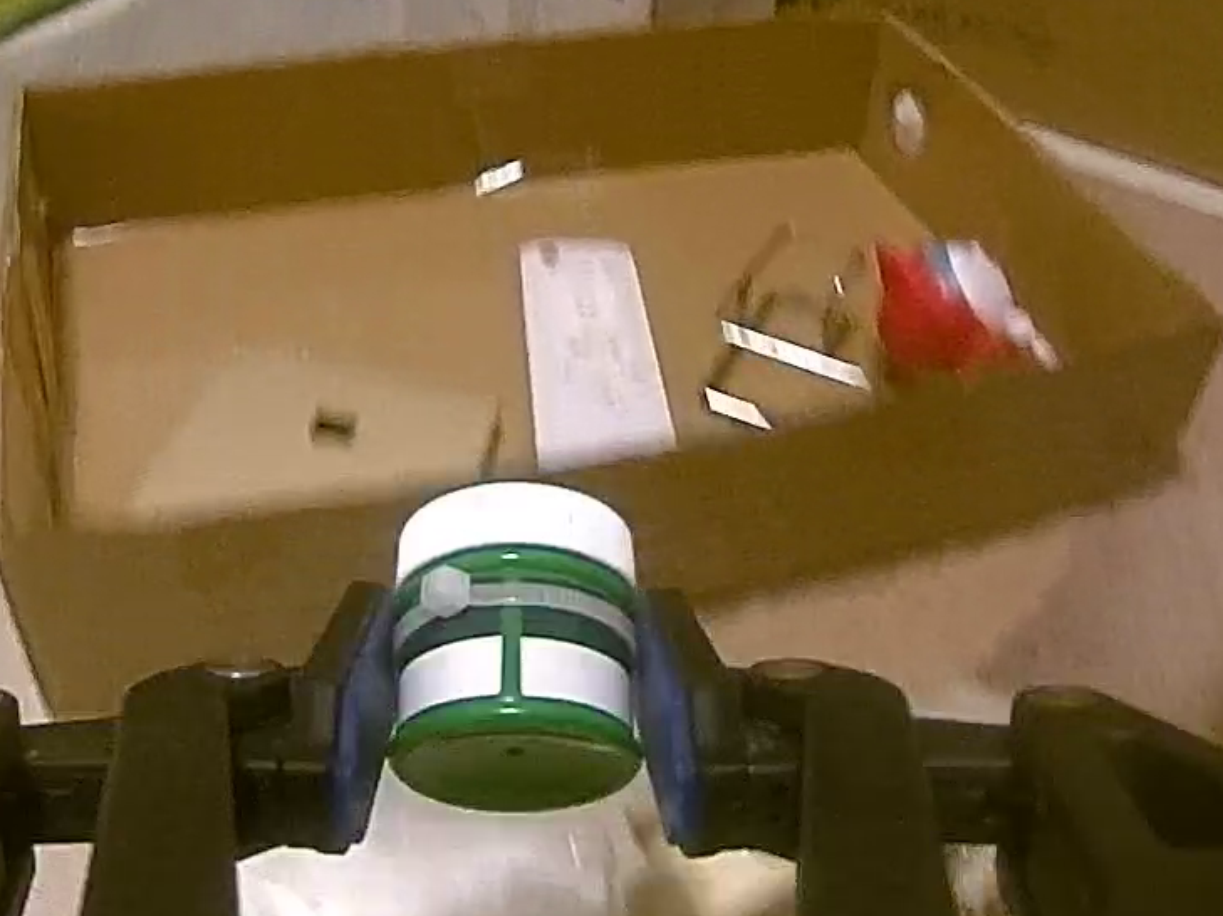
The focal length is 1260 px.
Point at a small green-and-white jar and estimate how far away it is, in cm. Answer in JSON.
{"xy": [512, 576], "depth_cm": 14.0}
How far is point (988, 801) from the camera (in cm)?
9.2
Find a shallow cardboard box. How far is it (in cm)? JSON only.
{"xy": [232, 257], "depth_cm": 43.1}
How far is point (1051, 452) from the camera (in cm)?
32.9
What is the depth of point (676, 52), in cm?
46.5
